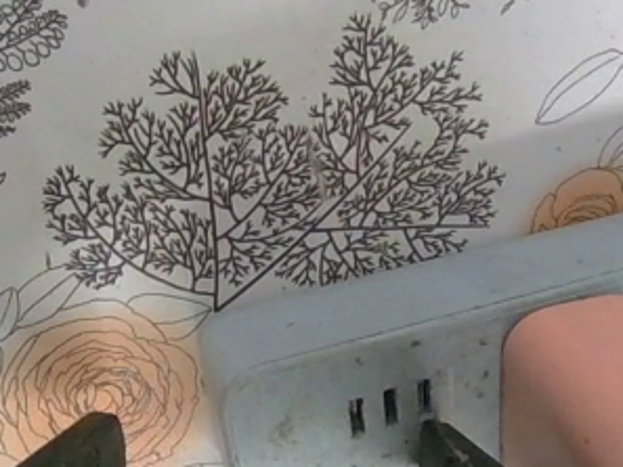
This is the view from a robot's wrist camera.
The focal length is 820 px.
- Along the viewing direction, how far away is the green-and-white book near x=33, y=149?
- I'd need a view that shows the green-and-white book, and this one doesn't.
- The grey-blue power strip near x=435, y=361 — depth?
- 5.6 in
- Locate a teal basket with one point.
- This image doesn't seem to have a teal basket in it.
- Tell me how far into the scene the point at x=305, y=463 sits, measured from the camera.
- 5.6 in
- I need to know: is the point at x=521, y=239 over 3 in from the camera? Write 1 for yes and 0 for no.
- 1
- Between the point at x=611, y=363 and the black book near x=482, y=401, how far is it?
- No black book in view, so I can't say.
